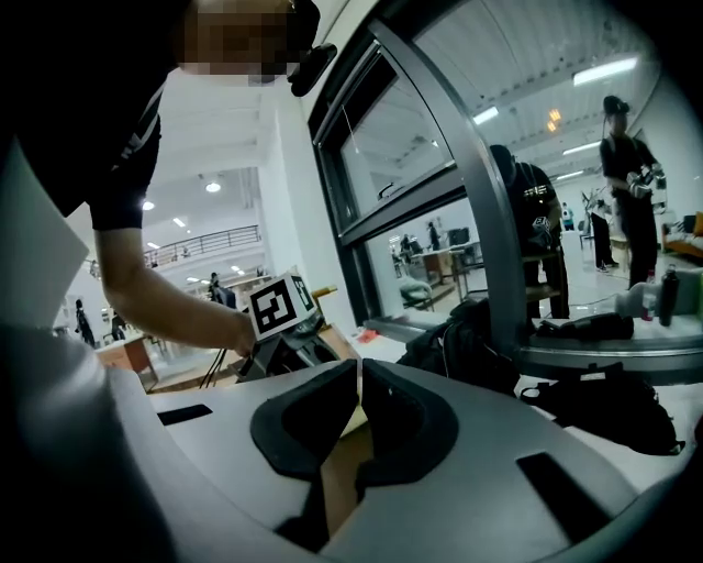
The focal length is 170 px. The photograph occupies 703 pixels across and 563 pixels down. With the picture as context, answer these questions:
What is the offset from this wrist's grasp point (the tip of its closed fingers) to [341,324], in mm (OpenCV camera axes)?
(-113, 265, 1019)

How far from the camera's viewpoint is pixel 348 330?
1.153m

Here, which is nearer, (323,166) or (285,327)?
(285,327)

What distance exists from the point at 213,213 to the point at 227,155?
369.1cm

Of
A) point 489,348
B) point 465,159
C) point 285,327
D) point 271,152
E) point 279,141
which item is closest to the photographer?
point 285,327

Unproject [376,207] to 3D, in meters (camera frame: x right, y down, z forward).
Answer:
(0.084, -0.340, 0.746)

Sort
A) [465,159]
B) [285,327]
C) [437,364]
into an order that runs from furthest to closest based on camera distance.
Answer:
[437,364], [465,159], [285,327]

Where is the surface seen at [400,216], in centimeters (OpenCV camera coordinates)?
(17.7, -26.6, 66.3)

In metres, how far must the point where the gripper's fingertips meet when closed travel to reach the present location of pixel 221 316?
0.182

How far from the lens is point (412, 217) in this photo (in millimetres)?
679

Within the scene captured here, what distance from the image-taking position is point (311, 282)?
1.046 meters

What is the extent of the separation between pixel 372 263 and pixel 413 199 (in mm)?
710

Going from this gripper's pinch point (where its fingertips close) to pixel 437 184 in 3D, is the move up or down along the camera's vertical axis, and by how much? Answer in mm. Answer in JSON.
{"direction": "up", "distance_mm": 371}

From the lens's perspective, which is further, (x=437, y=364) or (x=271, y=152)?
(x=271, y=152)

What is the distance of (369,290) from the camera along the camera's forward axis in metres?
1.237

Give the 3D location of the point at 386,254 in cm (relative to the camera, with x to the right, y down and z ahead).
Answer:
(22.6, -20.0, 132.8)

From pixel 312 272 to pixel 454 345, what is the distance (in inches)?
34.57

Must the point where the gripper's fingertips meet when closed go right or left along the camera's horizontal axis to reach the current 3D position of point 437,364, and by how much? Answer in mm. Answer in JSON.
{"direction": "right", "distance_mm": 266}

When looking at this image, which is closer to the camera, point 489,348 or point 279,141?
point 489,348

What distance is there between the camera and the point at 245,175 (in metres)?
4.082

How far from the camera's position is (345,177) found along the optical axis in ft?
3.718

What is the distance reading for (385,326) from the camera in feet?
3.357

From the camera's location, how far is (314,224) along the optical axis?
1071mm

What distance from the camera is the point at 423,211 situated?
619 millimetres

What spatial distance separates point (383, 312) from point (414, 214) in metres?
0.834

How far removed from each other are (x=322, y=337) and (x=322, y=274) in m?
0.636

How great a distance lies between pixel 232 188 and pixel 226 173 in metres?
0.570
